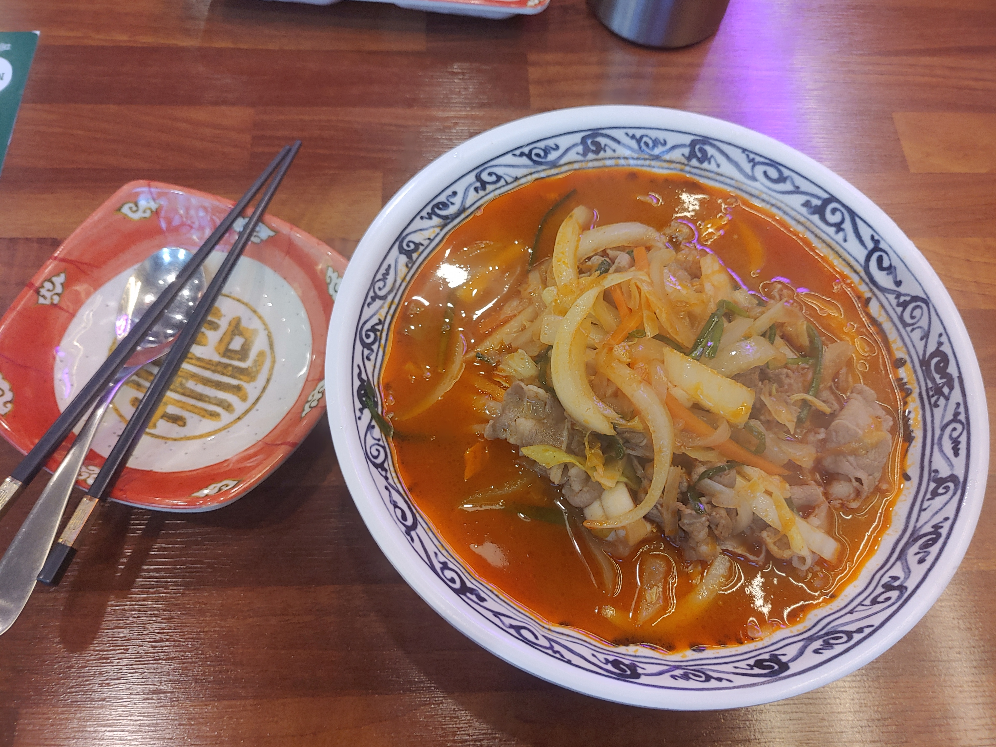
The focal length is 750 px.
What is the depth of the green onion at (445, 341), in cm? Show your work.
Opposite edges: (451, 302), (438, 370)
Physical size ≈ 2.9 cm
Apparent size = sqrt((451 - 438)^2 + (370 - 302)^2) = 69 px
Depth = focal length * physical size / apparent size = 750 * 2.9 / 69 = 31.5 cm
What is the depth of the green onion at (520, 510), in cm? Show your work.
Opposite edges: (461, 503), (564, 518)
Physical size ≈ 3.9 cm
Apparent size = sqrt((564 - 461)^2 + (518 - 503)^2) = 104 px
Depth = focal length * physical size / apparent size = 750 * 3.9 / 104 = 28.1 cm
